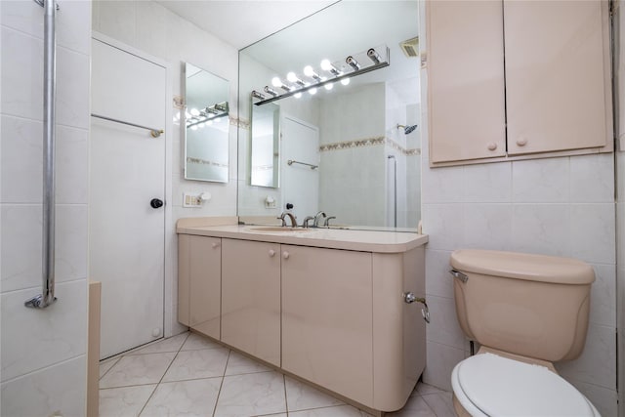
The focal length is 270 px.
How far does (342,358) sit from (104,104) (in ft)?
6.23

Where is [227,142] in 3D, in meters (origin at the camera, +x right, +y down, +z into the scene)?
(-0.71, -0.55, 2.26)

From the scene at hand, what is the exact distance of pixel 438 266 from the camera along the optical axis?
141 centimetres

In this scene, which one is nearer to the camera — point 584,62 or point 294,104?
point 584,62

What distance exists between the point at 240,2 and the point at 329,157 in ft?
4.01

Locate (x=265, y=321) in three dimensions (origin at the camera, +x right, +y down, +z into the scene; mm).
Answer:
(-256, 613, 1476)

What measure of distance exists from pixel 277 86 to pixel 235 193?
38.1 inches

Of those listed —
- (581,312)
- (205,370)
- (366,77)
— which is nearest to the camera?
(581,312)

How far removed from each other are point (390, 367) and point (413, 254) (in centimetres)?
48

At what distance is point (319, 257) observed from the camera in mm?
1262

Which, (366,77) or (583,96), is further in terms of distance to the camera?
(366,77)

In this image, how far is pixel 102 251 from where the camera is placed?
160 centimetres

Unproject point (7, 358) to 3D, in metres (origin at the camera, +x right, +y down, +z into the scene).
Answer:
(-0.91, 0.45, 0.81)

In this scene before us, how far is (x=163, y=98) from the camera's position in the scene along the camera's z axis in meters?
1.88

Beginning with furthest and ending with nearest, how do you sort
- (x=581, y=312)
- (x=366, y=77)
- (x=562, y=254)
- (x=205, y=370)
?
(x=366, y=77) → (x=205, y=370) → (x=562, y=254) → (x=581, y=312)

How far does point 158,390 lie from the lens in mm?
1373

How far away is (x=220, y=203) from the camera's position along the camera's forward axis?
7.32 feet

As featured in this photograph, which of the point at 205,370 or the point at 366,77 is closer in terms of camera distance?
the point at 205,370

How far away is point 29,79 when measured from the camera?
84 centimetres

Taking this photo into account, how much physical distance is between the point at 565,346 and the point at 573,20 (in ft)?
4.10

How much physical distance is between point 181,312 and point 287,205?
3.63 feet

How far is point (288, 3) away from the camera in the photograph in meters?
1.89

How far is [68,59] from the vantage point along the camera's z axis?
3.04 feet
